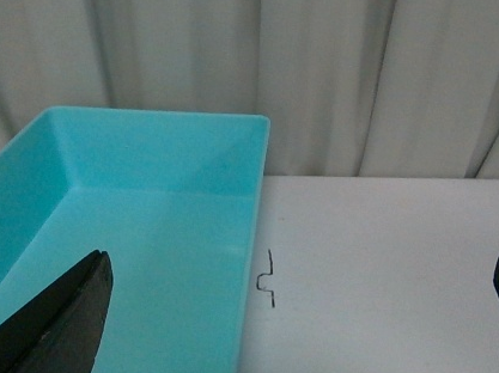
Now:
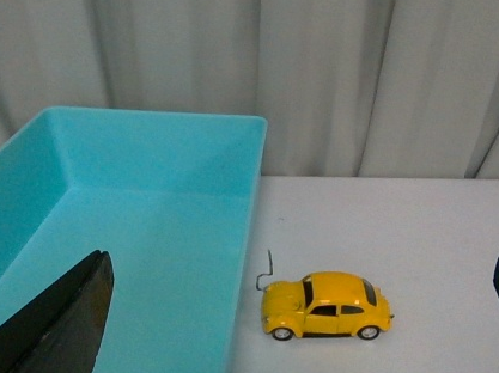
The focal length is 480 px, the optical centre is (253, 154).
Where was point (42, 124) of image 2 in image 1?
[44, 124]
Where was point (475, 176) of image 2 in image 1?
[476, 176]
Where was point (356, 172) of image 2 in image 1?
[356, 172]
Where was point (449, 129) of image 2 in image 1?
[450, 129]
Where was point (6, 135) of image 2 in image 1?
[7, 135]
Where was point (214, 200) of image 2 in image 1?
[216, 199]
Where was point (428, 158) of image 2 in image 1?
[429, 157]
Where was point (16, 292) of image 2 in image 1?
[18, 292]
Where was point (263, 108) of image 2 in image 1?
[265, 107]
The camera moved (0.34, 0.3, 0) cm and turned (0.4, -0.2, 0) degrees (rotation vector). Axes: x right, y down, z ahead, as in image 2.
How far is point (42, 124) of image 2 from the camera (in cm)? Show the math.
In image 1: (44, 124)
Lens distortion: small
With the camera's turn undone = (44, 124) rotated by (-0.4, 0.2, 0) degrees = (46, 127)
Disparity in x = 46 - 42 = 4 px, too small to triangulate
Depth by eye ~ 49.3 cm
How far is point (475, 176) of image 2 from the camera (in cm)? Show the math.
In image 1: (476, 176)
Lens distortion: small
With the camera's turn undone = (476, 176) rotated by (-0.4, 0.2, 0) degrees = (478, 179)
Disparity in x = 478 - 475 = 3 px, too small to triangulate
Depth by eye ~ 59.3 cm
